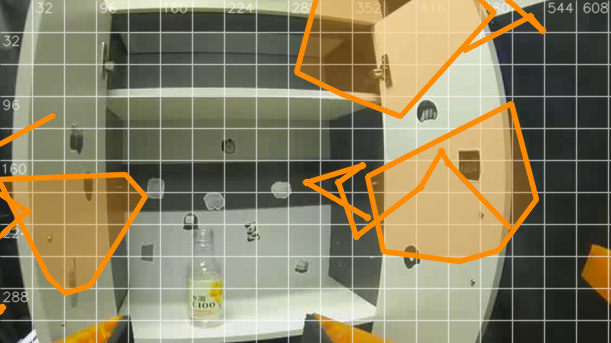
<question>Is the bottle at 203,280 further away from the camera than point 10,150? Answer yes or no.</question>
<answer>No.</answer>
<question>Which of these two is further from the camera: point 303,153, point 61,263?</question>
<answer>point 303,153</answer>
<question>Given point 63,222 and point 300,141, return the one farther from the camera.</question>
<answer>point 300,141</answer>
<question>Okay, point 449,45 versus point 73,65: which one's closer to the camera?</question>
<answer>point 73,65</answer>
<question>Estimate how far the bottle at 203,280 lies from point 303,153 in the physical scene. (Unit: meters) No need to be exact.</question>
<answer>0.42</answer>
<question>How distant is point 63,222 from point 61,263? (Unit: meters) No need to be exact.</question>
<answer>0.05</answer>
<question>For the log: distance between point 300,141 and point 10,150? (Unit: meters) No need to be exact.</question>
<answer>0.73</answer>
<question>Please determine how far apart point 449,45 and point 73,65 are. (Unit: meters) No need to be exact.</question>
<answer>0.47</answer>
